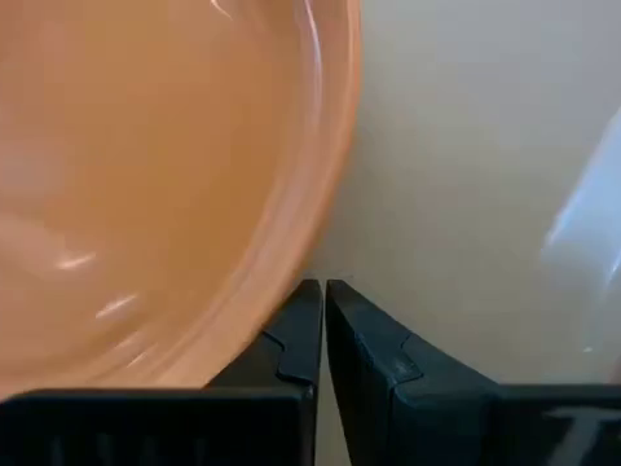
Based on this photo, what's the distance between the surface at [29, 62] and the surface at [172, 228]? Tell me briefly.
~0.09 meters
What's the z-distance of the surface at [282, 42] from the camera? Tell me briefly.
That's 0.14 meters.
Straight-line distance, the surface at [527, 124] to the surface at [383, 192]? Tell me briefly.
Somewhere around 0.05 meters.
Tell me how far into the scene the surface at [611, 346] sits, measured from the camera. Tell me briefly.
Estimated at 0.12 meters.
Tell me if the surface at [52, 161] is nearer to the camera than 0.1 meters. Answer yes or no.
no
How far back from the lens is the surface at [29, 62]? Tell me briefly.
0.16 meters.
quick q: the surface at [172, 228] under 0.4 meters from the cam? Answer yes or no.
yes
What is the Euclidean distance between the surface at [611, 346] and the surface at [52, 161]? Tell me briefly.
Looks like 0.19 meters.
